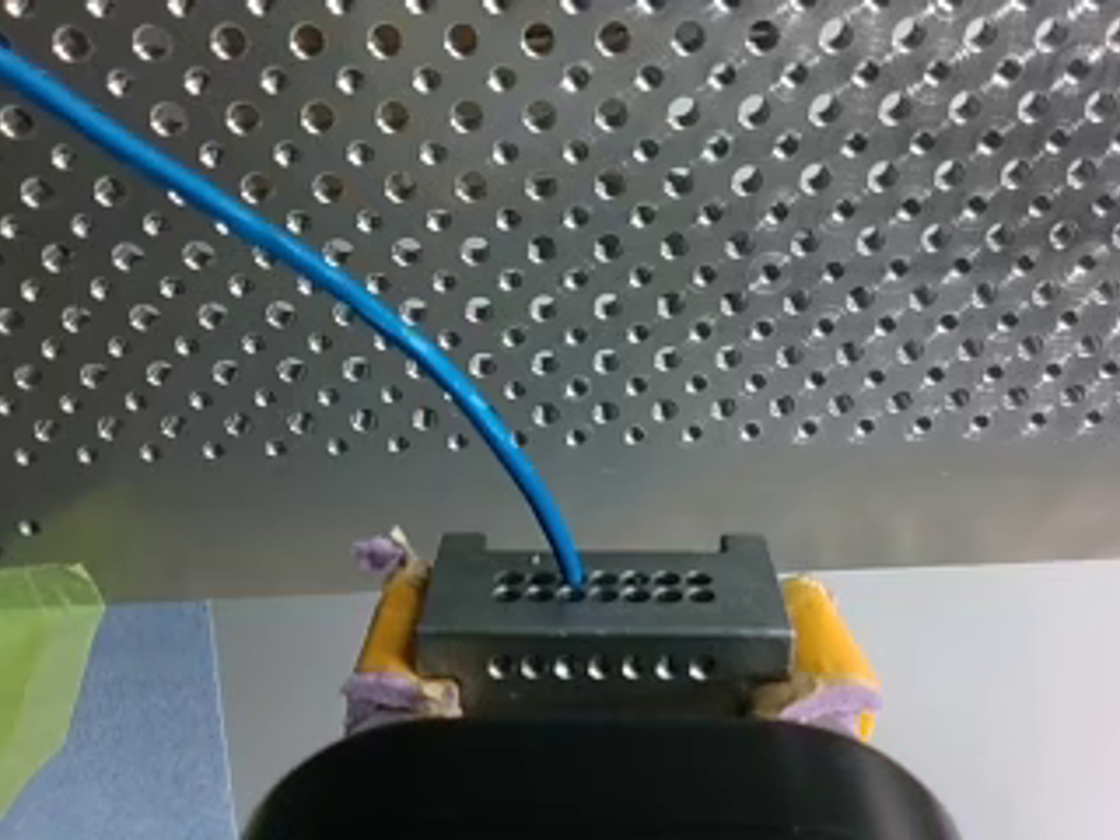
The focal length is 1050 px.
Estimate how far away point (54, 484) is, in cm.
35.5
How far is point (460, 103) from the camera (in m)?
0.291
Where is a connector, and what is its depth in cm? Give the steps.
Position in the image: (596, 607)
Endpoints: (414, 624), (789, 624)
Apparent span = 789 - 414 = 375 px
True span ~ 4.4 cm
Distance = focal length * true span / apparent span = 1050 * 4.4 / 375 = 12.3 cm
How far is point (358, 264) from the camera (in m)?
0.315
